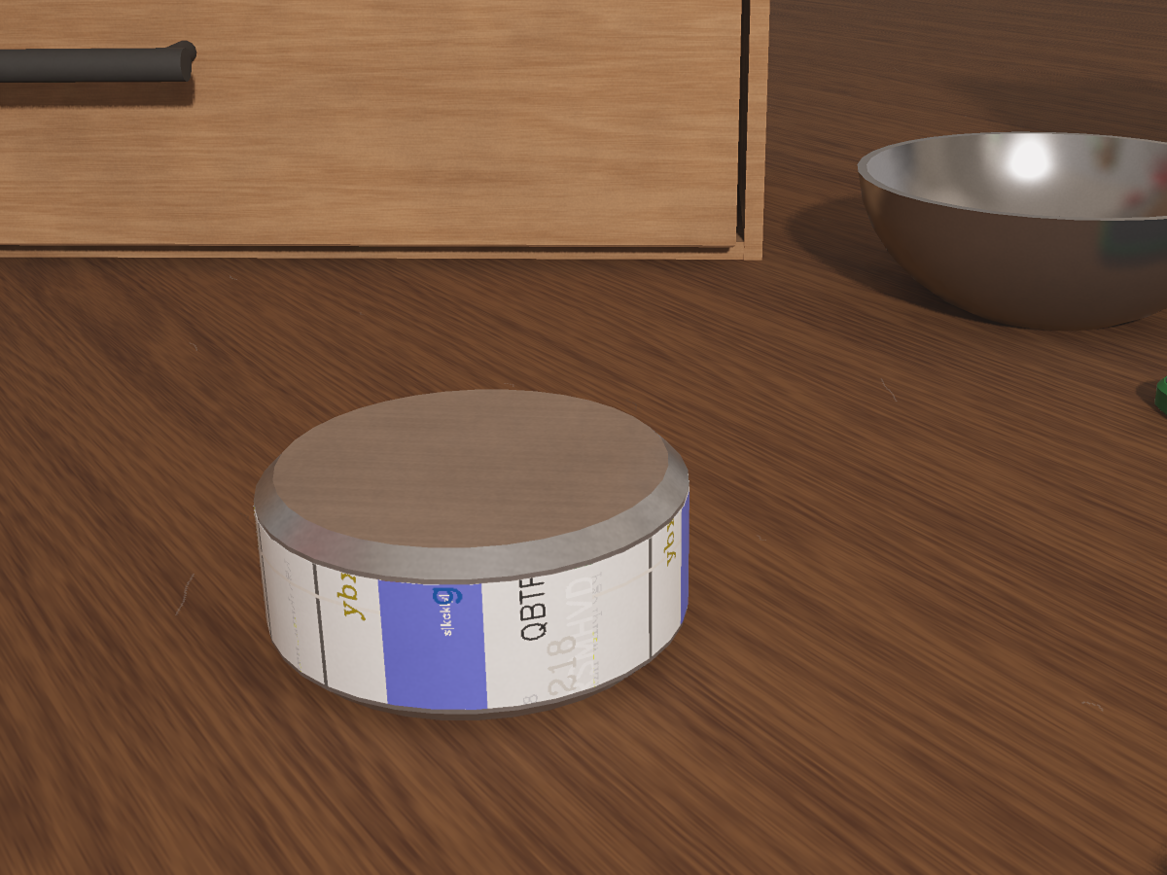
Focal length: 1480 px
<question>Could you estimate how much farther the bowl near [1025, 249] is from the camera than the can near [474, 552] (cm)?</question>
<answer>17.0</answer>
<question>What's the camera's distance to pixel [674, 501] (cm)?</question>
<answer>27.7</answer>
<question>Tell me which of pixel [418, 643] and pixel [590, 155] sits nearer to the lens.</question>
<answer>pixel [418, 643]</answer>
<question>Between pixel [417, 685] and pixel [40, 92], which is further from where the shot was taken?</question>
<answer>pixel [40, 92]</answer>
